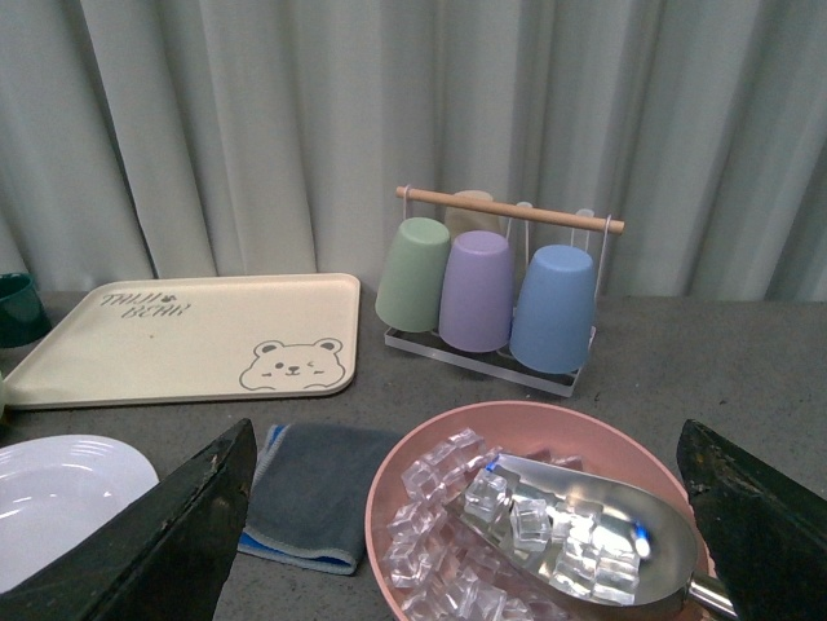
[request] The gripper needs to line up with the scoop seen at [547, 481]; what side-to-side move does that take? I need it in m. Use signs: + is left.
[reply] -0.080
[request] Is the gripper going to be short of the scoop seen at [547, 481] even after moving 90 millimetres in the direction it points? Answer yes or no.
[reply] yes
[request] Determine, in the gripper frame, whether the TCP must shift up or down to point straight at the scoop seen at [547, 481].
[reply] down
